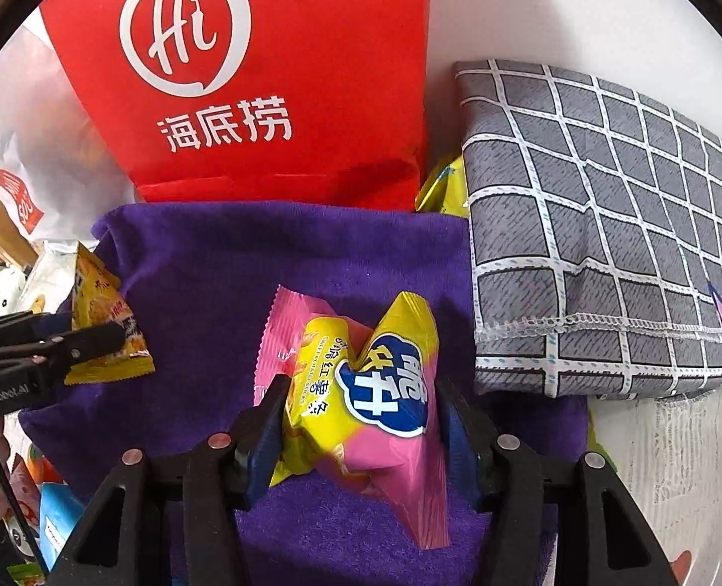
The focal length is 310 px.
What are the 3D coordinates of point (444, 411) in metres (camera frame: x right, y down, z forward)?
(0.026, 0.038, 0.091)

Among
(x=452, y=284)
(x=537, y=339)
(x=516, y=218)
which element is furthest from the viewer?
(x=452, y=284)

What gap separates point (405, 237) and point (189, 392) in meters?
0.150

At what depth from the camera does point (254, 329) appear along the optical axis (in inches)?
6.62

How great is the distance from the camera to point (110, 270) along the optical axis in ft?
0.625

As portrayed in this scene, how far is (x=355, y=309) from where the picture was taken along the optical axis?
0.551 ft

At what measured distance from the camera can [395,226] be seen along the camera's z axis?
0.160 metres

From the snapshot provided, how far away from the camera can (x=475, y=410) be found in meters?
0.085

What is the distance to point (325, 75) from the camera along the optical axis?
111 mm

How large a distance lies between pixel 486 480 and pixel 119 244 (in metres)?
0.280

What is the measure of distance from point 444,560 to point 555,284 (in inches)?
5.17

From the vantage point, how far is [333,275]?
17.9 centimetres

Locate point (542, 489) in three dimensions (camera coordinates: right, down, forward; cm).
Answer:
(4.1, 4.4, 5.1)

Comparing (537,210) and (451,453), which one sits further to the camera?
(537,210)

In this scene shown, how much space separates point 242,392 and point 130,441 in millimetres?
90

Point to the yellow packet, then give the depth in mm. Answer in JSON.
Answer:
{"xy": [104, 302], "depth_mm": 142}

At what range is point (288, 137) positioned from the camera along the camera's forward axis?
143mm

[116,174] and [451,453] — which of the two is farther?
[116,174]
